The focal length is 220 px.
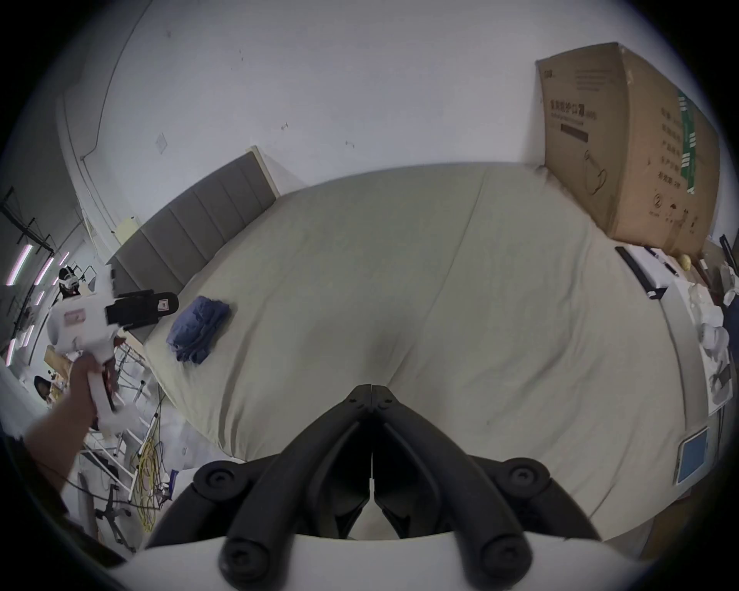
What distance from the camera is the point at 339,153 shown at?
976mm

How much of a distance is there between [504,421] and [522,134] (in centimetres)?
106.5

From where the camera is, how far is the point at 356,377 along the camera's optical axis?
0.961 feet

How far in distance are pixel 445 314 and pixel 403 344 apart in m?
0.08

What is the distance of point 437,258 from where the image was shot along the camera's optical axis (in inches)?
16.13

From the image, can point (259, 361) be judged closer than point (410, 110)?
Yes

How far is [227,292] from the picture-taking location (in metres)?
0.58

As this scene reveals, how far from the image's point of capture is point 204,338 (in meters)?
0.43

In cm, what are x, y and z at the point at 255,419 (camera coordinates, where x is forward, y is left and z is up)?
(28.0, 17.9, -19.6)

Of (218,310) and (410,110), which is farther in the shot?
(410,110)

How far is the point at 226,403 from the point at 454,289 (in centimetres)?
45.2

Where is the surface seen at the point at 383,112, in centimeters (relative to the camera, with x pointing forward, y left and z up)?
(75.8, -6.6, 82.6)

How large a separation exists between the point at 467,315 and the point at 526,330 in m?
0.09

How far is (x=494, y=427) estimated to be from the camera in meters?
0.20

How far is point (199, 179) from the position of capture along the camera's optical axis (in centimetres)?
131.5

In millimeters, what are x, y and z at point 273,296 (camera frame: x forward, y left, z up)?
(482, 225, -1)

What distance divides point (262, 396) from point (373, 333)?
213mm

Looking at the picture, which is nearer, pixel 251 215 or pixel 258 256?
pixel 258 256

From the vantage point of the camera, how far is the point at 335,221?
2.182ft

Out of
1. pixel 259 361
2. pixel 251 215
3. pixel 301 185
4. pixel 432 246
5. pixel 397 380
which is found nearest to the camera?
pixel 397 380

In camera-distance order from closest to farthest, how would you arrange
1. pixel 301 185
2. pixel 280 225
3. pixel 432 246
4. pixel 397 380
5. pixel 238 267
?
pixel 397 380
pixel 432 246
pixel 238 267
pixel 280 225
pixel 301 185

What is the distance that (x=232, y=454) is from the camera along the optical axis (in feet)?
0.80

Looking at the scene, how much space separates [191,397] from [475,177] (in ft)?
3.45
